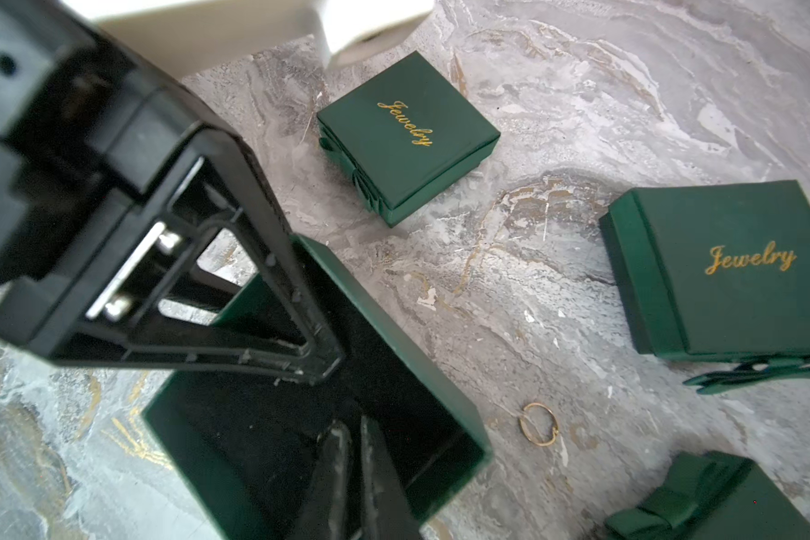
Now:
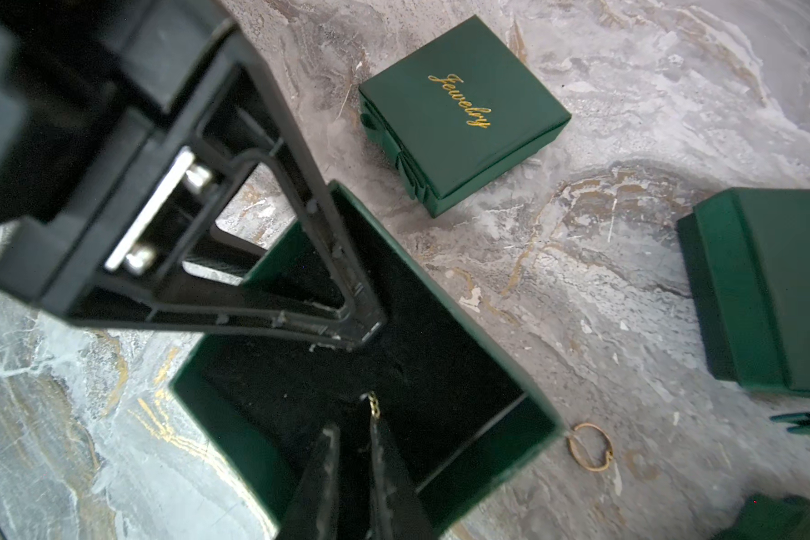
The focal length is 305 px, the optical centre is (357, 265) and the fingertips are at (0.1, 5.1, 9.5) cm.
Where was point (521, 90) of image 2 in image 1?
[457, 113]
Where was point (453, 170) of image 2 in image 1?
[402, 184]
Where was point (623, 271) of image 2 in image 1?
[558, 265]
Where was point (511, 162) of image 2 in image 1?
[454, 175]
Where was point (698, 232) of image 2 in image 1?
[614, 228]
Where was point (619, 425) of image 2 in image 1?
[562, 402]
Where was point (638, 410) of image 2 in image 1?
[577, 387]
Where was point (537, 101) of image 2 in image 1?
[470, 122]
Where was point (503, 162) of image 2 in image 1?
[445, 175]
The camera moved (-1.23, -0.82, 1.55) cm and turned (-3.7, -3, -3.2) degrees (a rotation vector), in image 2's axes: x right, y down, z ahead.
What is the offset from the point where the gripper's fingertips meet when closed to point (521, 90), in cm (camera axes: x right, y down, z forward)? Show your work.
Match in image 1: (457, 113)
Lens distortion: small
With the camera's turn undone = (457, 113) rotated by (3.7, 3, 3.2) degrees = (488, 91)
Disparity in x = 488 - 521 = -33 px
Pixels from centre = 488 - 357 = 131 px
Depth = (focal length * move right - pixels from centre * move ahead) / disparity = (305 * (-1.23) - 131 * 1.55) / (-33) = (-375.15 - 203.05) / (-33) = -578.2 / (-33) = 17.5 cm
Right of the camera: about 9.4 cm
Down from the camera: about -9.4 cm
Offset = (right, down, depth) - fingertips = (9.4, -9.4, 17.5) - (0.1, 5.1, 9.5) = (9.3, -14.5, 8.0) cm
Would closing now pinch that exact spot? no
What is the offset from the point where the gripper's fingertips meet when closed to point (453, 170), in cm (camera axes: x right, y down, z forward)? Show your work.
Match in image 1: (402, 184)
Lens distortion: small
With the camera's turn undone = (402, 184) rotated by (3.7, 3, 3.2) degrees = (425, 165)
Disparity in x = 425 - 453 = -28 px
Pixels from centre = 425 - 357 = 68 px
Depth = (focal length * move right - pixels from centre * move ahead) / disparity = (305 * (-1.23) - 68 * 1.55) / (-28) = (-375.15 - 105.4) / (-28) = -480.55 / (-28) = 17.2 cm
Right of the camera: about 5.4 cm
Down from the camera: about -5.0 cm
Offset = (right, down, depth) - fingertips = (5.4, -5.0, 17.2) - (0.1, 5.1, 9.5) = (5.3, -10.1, 7.7) cm
Would closing now pinch that exact spot? no
